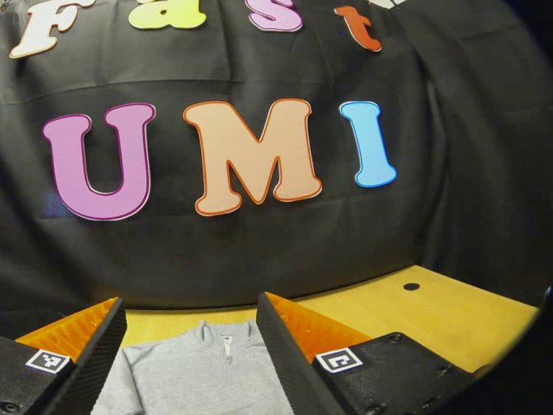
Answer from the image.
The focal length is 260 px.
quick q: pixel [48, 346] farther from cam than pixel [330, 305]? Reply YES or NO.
NO

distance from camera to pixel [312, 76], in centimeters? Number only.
69.4

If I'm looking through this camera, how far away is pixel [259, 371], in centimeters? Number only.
36.8

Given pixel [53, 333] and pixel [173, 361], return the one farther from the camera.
pixel [173, 361]

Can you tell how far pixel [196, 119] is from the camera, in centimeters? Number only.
56.8

